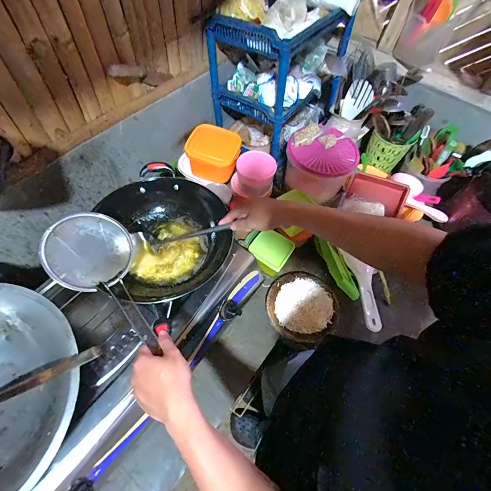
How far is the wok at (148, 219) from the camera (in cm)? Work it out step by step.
Endpoints: (137, 181), (188, 294)
Real size ≈ 28.4 cm
Size in pixels = √((188 - 137)² + (294 - 181)²) = 124 px
Focal length ≈ 280 px
Depth = focal length · real size / size in pixels = 280 · 28.4 / 124 = 64.1 cm
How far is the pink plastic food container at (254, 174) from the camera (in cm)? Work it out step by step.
Endpoints: (254, 150), (254, 196)
Real size ≈ 13.5 cm
Size in pixels = 196 - 150 = 46 px
Depth = focal length · real size / size in pixels = 280 · 13.5 / 46 = 82.2 cm
